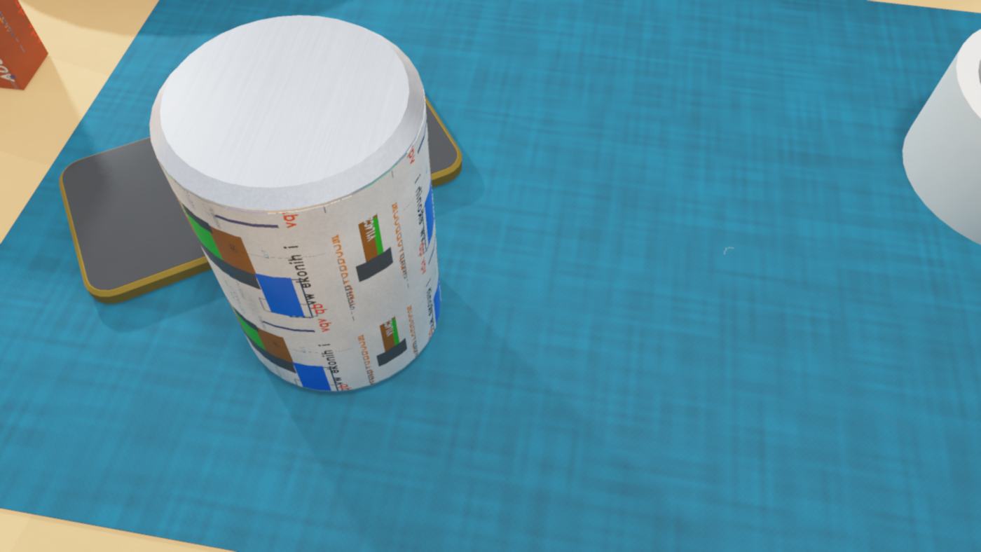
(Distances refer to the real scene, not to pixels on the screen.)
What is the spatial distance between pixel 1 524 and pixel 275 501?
0.089 meters

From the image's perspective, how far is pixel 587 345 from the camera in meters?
0.294

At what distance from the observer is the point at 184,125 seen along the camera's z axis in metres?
0.204

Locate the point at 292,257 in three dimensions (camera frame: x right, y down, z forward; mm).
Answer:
(-53, -5, 210)

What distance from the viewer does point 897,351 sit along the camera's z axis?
0.294m

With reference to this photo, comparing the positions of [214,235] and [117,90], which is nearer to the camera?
[214,235]

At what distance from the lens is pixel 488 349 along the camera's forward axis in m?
0.293

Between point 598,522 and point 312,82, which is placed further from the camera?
point 598,522

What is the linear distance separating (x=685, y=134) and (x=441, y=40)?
0.426ft

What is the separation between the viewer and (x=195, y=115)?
206mm

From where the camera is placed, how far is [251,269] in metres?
0.217

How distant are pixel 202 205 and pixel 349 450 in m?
0.108

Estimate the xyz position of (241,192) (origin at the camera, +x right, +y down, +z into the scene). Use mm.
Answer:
(-61, -21, 193)

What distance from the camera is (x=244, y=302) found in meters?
0.239

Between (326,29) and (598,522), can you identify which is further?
(598,522)

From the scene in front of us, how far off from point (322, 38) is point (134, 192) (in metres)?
0.144

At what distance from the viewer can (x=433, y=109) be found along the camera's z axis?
353 millimetres

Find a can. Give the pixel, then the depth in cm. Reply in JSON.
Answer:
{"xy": [309, 193], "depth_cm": 19.4}
